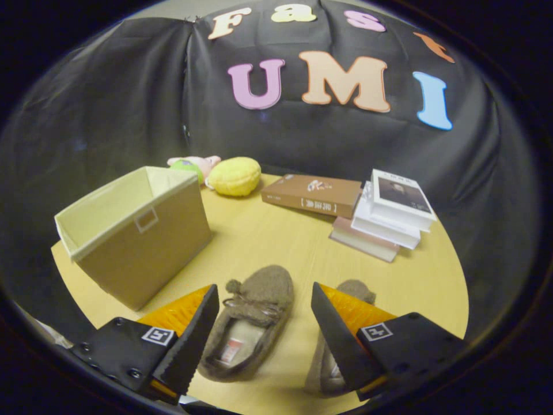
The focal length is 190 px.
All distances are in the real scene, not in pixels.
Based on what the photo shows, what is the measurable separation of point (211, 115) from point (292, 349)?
113.1 centimetres

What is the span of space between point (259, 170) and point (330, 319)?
1.840ft

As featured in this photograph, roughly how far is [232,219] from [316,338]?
0.372m

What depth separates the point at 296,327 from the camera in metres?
0.235

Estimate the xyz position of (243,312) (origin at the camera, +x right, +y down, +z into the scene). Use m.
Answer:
(-0.038, 0.141, 0.188)

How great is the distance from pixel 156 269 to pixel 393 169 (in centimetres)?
87.0

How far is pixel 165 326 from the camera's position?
0.221ft

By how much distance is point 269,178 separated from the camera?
2.320 feet

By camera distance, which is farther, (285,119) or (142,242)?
(285,119)

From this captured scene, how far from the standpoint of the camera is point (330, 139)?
740 millimetres

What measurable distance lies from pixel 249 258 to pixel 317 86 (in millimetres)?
781

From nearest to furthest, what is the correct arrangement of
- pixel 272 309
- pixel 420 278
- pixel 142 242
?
pixel 272 309
pixel 142 242
pixel 420 278

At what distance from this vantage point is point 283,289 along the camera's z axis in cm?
24.1

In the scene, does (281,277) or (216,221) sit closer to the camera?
(281,277)

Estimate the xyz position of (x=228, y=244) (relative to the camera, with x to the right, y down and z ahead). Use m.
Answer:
(-0.106, 0.094, 0.402)

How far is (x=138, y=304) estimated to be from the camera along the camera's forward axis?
0.226m

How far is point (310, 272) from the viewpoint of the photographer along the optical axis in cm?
33.3

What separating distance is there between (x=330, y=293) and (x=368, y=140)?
0.752m

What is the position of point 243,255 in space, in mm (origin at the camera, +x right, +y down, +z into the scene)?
(-68, 112, 375)

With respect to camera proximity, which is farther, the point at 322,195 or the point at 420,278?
the point at 322,195

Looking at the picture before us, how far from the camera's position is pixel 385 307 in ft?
0.808

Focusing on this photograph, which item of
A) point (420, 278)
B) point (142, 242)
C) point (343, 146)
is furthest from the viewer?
point (343, 146)

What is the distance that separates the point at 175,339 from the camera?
5.6cm
